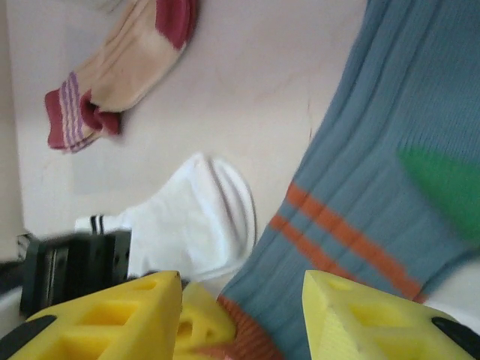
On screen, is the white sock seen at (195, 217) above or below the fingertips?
Above.
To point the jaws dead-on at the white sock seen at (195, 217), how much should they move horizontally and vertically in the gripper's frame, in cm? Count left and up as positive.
[3.7, -5.9]
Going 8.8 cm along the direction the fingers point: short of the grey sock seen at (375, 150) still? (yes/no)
No.
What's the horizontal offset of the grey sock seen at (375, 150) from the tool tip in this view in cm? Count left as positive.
-6.4
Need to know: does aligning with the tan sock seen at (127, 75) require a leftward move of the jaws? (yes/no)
Yes.
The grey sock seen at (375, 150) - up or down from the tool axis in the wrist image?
up
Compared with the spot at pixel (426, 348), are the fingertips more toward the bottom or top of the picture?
Top.
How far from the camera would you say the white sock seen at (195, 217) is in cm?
23.3
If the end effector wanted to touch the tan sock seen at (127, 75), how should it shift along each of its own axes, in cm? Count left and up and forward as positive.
[10.5, 3.7, 21.4]
